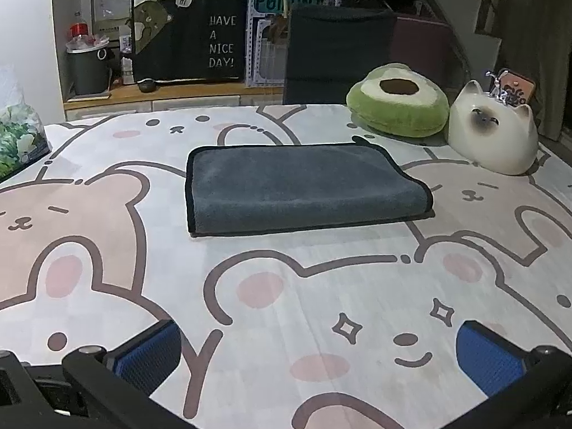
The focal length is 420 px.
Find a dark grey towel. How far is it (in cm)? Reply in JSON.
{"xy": [300, 187], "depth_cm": 52.8}
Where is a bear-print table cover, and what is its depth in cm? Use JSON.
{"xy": [263, 299], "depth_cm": 39.3}
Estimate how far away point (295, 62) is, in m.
1.290
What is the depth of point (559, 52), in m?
2.529
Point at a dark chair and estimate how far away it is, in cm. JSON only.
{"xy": [336, 53], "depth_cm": 131.8}
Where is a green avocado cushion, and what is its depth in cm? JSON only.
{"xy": [398, 101], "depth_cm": 65.1}
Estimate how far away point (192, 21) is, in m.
1.920
